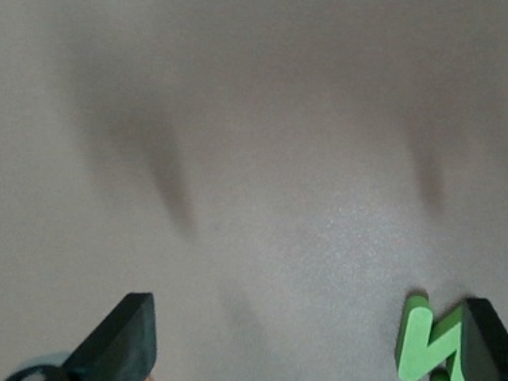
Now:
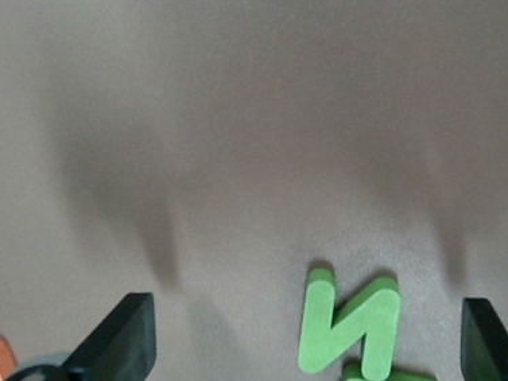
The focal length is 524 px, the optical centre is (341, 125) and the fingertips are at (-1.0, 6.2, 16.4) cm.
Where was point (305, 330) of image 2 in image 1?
[405, 350]
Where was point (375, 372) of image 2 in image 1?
out of view
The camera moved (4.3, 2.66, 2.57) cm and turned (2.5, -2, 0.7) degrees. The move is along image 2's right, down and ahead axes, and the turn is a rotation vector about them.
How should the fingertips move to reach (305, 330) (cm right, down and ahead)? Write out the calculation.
In image 1: (405, 350)
Lens distortion: small
With the camera's turn undone = (405, 350) rotated by (-2.5, 2, -0.7) degrees = (428, 378)
Shift in x = 428 - 305 = 123 px
Pixels from centre = 428 - 341 = 87 px
Depth = (focal length * move right - pixels from centre * move ahead) / shift = (524 * 4.3 - 87 * 2.57) / 123 = (2253.2 - 223.59) / 123 = 2029.61 / 123 = 16.5 cm
Right of the camera = (x - centre x) * depth / focal length = (305 - 341) * 16.5 / 524 = -1.1 cm
Down from the camera = (y - centre y) * depth / focal length = (330 - 125) * 16.5 / 524 = 6.5 cm
Offset = (right, down, depth) - fingertips = (-1.1, 6.5, 16.5) - (-1.0, 6.2, 16.4) = (-0.1, 0.3, 0.1) cm
If I closed now, would that point be between the fingertips? yes
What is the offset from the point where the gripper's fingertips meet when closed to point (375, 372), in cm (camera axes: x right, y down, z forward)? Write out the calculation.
In image 1: out of view, so can't triangulate
Depth ≈ 16.4 cm
Right of the camera = (x - centre x) * depth / focal length = (375 - 341) * 16.4 / 524 = 1.1 cm
Down from the camera = (y - centre y) * depth / focal length = (372 - 125) * 16.4 / 524 = 7.7 cm
Offset = (right, down, depth) - fingertips = (1.1, 7.7, 16.4) - (-1.0, 6.2, 16.4) = (2.1, 1.5, 0.0) cm
If I closed now, would that point be between the fingertips? maybe
